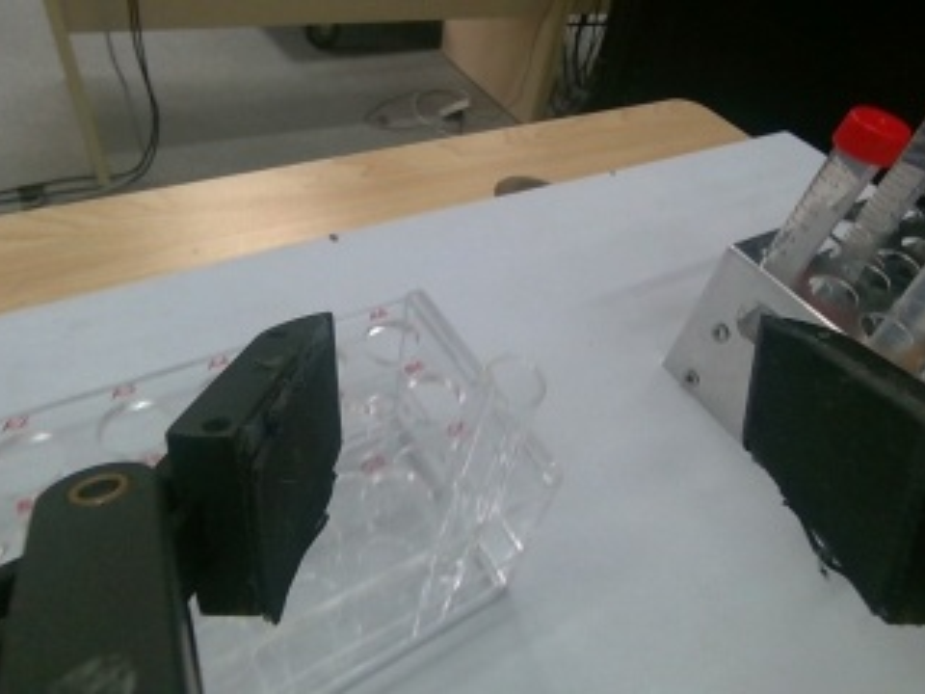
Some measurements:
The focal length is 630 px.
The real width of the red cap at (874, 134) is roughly 21 mm.
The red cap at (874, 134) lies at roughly 206 mm from the camera.
